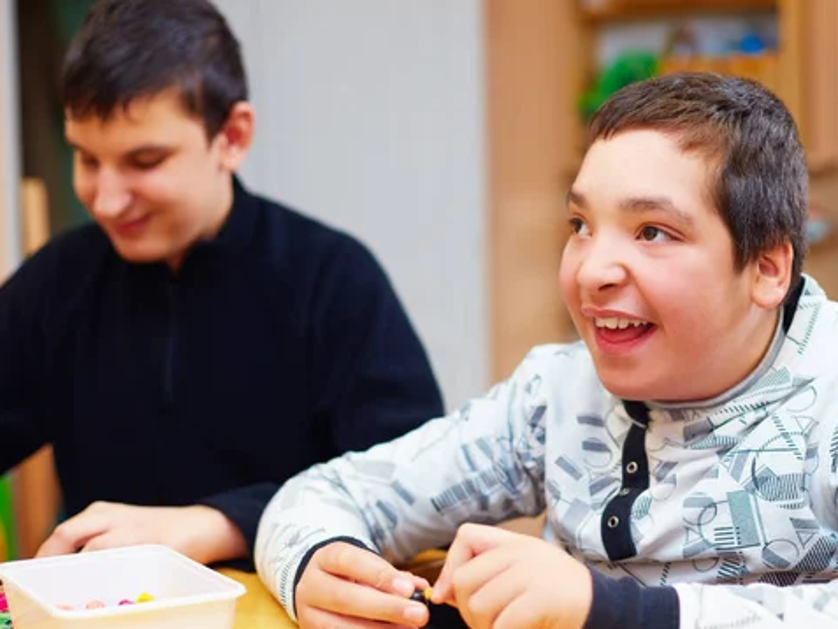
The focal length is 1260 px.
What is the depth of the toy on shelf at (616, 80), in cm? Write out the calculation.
Endpoints: (579, 111), (659, 55)
True size ≈ 33.0 cm
Apparent size = √((659 − 579)² + (111 − 55)²) = 98 px
Distance = focal length × true size / apparent size = 1260 × 33.0 / 98 = 424.3 cm
